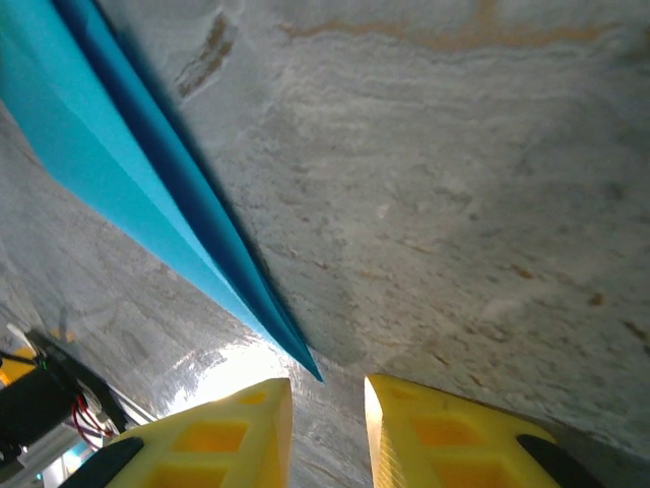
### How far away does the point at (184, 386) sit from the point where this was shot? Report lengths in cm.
~19.1 cm

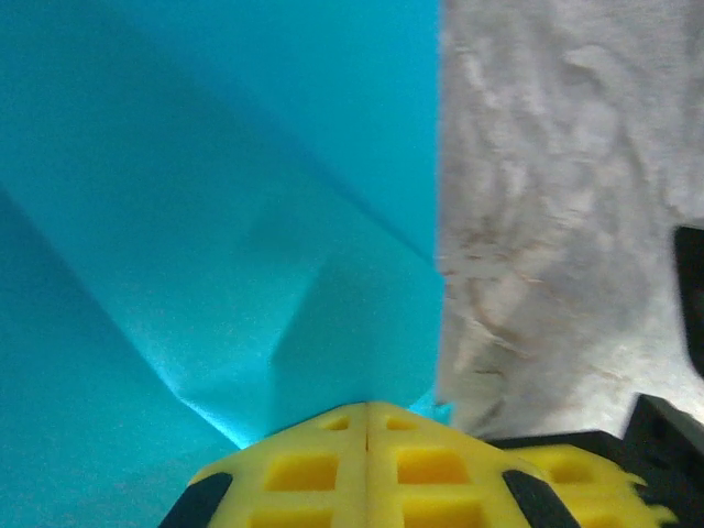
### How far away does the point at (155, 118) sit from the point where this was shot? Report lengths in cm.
~5.4 cm

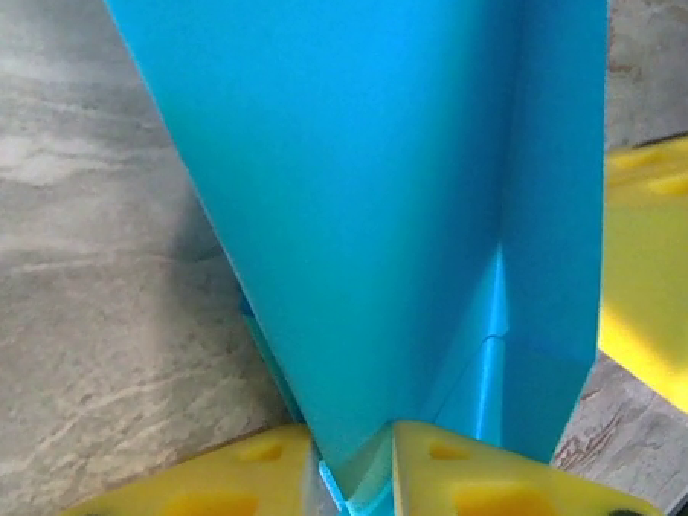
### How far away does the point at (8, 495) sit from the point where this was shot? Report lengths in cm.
~6.9 cm

